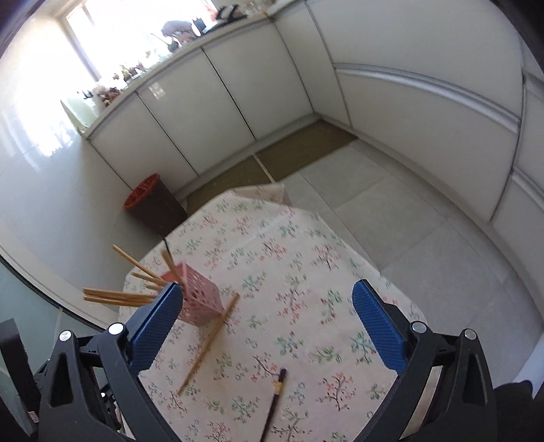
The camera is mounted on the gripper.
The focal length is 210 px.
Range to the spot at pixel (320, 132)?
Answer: ~113.0 centimetres.
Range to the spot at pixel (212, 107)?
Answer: ~97.9 centimetres.
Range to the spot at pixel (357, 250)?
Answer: ~60.4 centimetres.
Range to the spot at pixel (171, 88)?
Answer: ~83.8 centimetres.
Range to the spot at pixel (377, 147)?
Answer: ~84.2 centimetres.
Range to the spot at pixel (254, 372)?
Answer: ~26.0 centimetres.
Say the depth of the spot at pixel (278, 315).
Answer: ~31.2 centimetres.
